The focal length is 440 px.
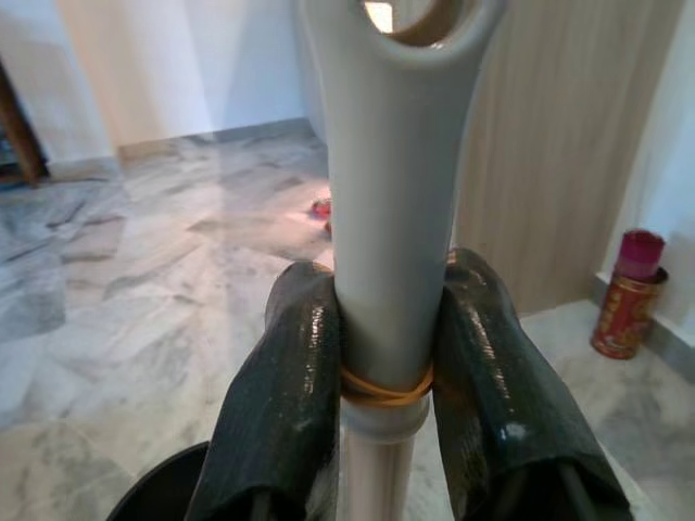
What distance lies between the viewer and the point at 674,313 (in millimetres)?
1058

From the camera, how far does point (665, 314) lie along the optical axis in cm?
108.1

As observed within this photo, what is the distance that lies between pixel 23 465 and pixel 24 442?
67mm

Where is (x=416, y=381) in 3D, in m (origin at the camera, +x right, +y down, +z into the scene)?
(0.012, 0.024, 0.085)

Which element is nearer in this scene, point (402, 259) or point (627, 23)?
point (402, 259)

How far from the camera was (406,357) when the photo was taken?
8.1 cm

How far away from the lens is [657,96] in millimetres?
999

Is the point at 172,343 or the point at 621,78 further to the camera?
the point at 172,343

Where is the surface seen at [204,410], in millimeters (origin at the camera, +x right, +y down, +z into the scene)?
(-371, 381, 1101)

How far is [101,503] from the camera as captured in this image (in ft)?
3.041

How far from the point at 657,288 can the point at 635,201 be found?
227mm

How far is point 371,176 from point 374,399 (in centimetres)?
4.2

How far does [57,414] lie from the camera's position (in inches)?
44.07

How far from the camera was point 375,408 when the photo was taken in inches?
3.36

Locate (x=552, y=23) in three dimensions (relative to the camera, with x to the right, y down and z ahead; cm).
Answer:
(38.8, -46.0, 86.7)

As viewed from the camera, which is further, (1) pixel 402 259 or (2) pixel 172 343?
(2) pixel 172 343

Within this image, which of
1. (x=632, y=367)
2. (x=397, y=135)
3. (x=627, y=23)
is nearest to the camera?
(x=397, y=135)

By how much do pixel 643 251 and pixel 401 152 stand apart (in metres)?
1.140

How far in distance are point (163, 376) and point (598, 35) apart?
51.95 inches

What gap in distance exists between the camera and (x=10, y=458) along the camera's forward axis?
1.023 m

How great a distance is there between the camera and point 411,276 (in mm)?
75

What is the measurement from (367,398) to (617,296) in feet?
3.870

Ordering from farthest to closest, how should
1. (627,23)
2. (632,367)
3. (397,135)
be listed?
(632,367)
(627,23)
(397,135)
